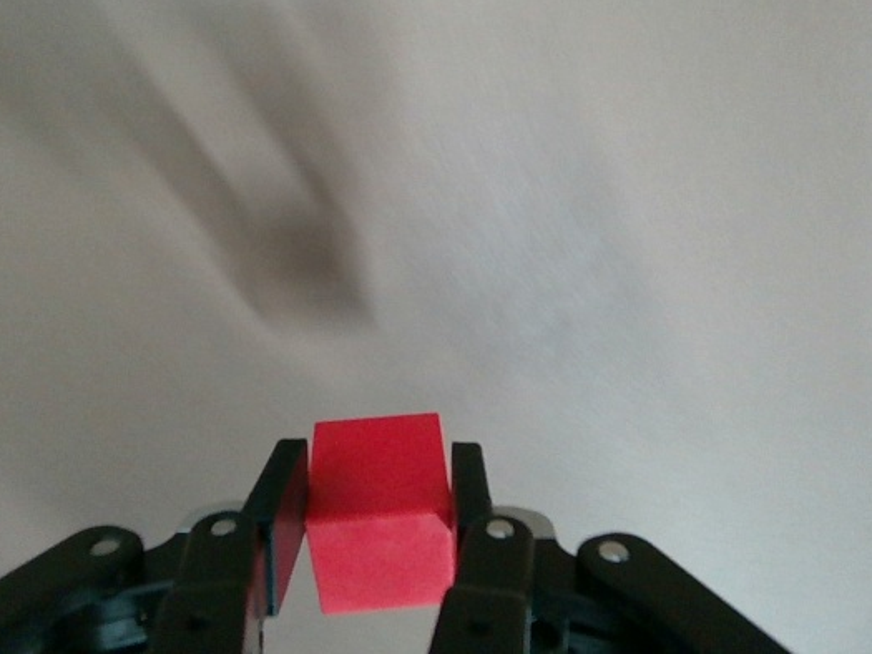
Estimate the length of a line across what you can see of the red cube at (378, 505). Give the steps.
Physical span ≈ 4.6 cm
Edge pixels: (371, 419), (387, 608)
Span in pixels = √((387 − 371)² + (608 − 419)²) = 190 px
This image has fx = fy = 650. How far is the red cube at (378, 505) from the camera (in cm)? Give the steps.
Depth = focal length × physical span ÷ span in pixels = 650 × 4.6 ÷ 190 = 15.7 cm
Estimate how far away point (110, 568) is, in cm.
10.4
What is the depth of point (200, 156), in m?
0.199
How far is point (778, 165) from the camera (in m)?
0.218
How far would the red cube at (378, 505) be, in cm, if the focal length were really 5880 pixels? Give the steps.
Depth = focal length × physical span ÷ span in pixels = 5880 × 4.6 ÷ 190 = 142.4 cm
